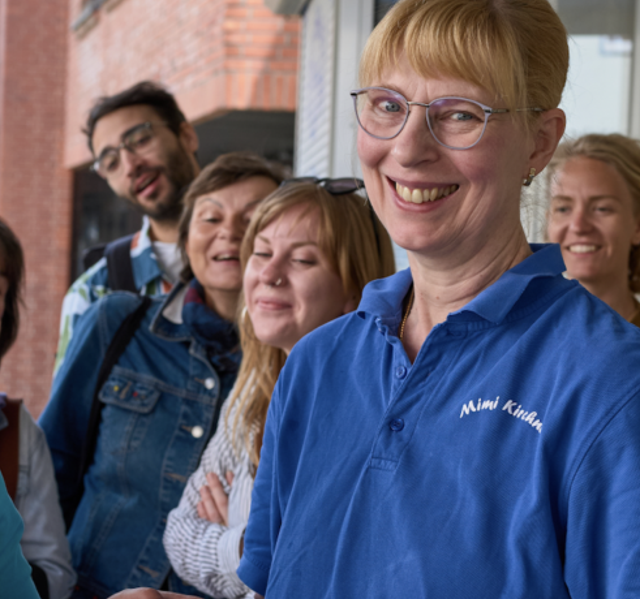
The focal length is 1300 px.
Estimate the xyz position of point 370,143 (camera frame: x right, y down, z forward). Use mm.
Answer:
(75, -227, 1925)

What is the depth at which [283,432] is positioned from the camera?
210 centimetres

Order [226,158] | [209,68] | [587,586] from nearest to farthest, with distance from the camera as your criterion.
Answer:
1. [587,586]
2. [226,158]
3. [209,68]

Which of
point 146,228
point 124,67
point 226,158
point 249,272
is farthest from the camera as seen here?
point 124,67

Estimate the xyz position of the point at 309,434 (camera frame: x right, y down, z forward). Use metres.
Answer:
(-0.02, 0.21, 2.00)

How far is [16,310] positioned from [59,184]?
708 inches

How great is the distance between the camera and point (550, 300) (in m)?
1.85

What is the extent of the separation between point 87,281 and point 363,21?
12.1 ft

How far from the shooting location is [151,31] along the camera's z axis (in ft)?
55.0

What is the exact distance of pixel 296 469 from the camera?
206 centimetres

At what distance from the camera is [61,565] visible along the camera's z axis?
11.2ft

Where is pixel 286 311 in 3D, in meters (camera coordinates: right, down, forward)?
(-0.09, 0.03, 3.41)

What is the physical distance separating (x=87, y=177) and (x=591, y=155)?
18351mm

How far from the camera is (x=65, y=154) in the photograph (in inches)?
863

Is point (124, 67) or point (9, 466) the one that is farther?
point (124, 67)

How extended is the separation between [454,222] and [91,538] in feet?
7.91

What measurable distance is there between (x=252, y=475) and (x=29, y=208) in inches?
750

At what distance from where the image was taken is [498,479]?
171 centimetres

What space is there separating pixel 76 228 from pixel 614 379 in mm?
20828

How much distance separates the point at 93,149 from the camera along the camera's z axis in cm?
574

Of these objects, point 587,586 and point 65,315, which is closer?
point 587,586

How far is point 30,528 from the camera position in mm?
3505
